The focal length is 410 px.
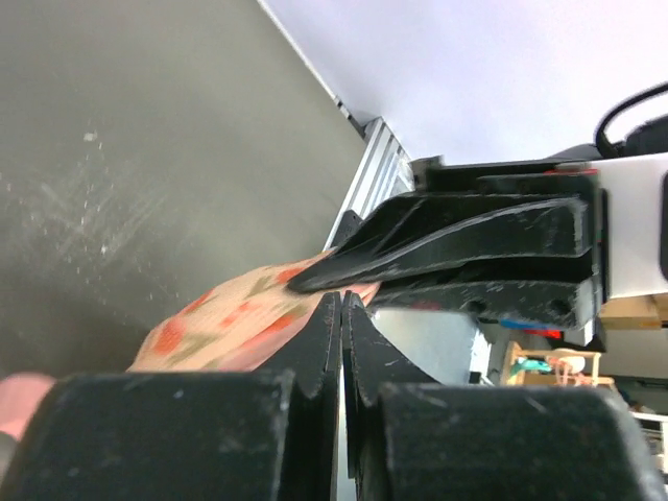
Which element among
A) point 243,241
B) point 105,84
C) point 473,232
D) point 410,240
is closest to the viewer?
point 473,232

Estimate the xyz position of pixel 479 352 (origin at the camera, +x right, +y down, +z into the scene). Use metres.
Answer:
(0.328, 0.237, 0.951)

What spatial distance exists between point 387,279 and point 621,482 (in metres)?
0.148

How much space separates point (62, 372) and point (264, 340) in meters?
0.281

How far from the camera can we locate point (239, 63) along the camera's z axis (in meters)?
0.530

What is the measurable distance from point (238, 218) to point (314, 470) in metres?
0.461

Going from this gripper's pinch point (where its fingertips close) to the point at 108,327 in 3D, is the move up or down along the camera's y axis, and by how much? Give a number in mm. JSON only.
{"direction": "down", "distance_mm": 52}

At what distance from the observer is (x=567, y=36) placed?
1.793 ft

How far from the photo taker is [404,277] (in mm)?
180

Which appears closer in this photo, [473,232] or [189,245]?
[473,232]

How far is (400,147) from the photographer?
2.639ft

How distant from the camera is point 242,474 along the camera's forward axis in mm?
30

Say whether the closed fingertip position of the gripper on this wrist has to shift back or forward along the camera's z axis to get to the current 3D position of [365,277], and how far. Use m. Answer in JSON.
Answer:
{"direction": "forward", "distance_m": 0.028}

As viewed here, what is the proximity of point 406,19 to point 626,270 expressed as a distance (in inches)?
21.35

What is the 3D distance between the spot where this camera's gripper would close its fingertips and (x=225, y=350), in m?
0.061

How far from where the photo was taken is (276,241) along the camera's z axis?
54.3 centimetres

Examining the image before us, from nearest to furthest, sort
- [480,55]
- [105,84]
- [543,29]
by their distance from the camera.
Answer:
[105,84], [543,29], [480,55]

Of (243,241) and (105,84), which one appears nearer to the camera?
(105,84)

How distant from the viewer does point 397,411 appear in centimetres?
3.3

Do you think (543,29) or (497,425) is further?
(543,29)

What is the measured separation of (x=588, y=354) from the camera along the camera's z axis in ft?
9.838

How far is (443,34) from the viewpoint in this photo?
0.594m

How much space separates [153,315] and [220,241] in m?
0.114

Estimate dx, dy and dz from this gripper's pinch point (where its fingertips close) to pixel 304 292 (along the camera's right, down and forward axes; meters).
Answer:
(-0.017, -0.001, 0.032)

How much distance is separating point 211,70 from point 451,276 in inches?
17.52

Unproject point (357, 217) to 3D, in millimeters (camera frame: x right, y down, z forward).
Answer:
(29, -55, 666)

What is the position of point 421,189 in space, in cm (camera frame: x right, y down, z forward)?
(4.4, -3.3, 21.9)
